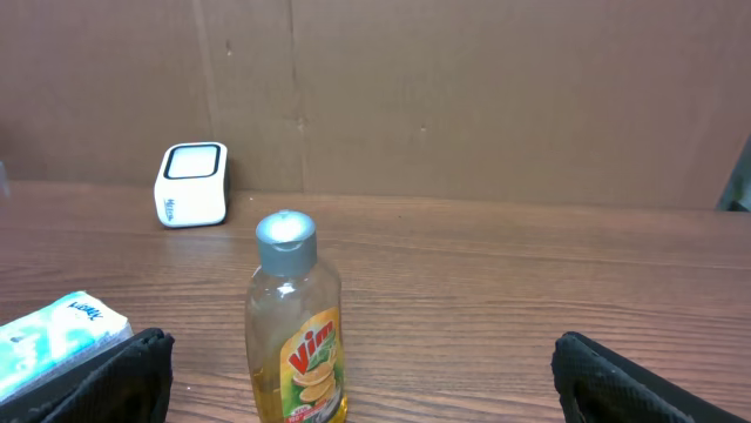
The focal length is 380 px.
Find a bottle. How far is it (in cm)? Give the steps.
Pixel: (293, 323)
Opposite edges: (246, 320), (339, 315)
Size in the image = sqrt((339 - 246)**2 + (320 - 315)**2) = 93 px
Actual size ~ 5.3 cm
Depth = focal length * actual size / size in the image = 380 * 5.3 / 93 = 21.7 cm
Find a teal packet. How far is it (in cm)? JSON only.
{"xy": [72, 330], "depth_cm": 20.0}
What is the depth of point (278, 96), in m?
0.58
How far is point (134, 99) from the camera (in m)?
0.61
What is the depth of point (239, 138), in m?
0.62
